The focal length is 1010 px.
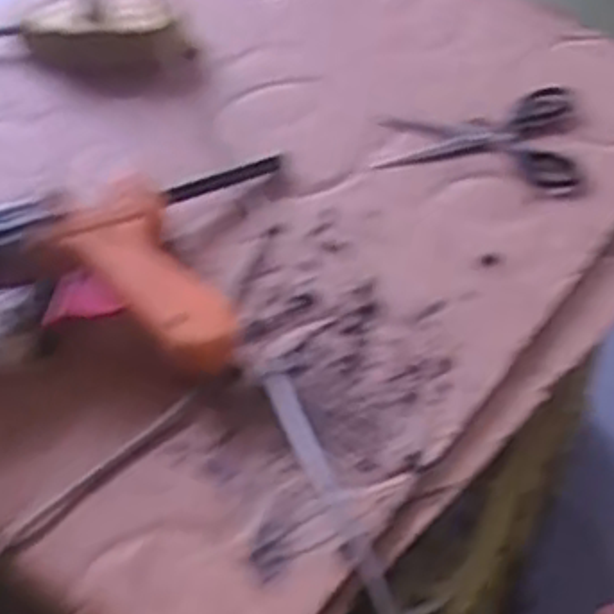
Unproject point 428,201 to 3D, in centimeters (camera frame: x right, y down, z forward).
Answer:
(8.0, -6.9, 66.5)

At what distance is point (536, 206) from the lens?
66.1 cm

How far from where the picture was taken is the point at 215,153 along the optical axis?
0.698m

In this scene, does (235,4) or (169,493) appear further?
(235,4)

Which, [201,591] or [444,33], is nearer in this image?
[201,591]

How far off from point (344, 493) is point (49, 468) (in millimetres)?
171

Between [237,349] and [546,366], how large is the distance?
0.184m

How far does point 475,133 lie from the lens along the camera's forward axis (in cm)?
69.8

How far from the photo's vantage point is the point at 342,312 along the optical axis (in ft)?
2.042

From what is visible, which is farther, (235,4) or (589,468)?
(589,468)

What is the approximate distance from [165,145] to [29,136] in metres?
0.113

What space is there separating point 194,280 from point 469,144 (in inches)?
8.78

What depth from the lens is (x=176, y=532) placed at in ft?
1.752

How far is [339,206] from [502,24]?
0.230 metres

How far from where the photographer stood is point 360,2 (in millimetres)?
810

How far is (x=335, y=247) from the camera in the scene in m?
0.650

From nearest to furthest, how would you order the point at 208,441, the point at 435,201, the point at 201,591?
the point at 201,591, the point at 208,441, the point at 435,201

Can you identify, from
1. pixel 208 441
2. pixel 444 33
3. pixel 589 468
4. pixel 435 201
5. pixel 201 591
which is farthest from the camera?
pixel 589 468

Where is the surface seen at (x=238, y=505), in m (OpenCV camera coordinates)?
(-0.037, 0.108, 0.543)

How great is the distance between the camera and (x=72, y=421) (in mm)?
589

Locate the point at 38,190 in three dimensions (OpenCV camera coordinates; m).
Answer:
(-0.194, -0.084, 0.733)

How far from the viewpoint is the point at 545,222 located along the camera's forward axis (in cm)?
65.4

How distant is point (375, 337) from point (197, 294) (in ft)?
0.359
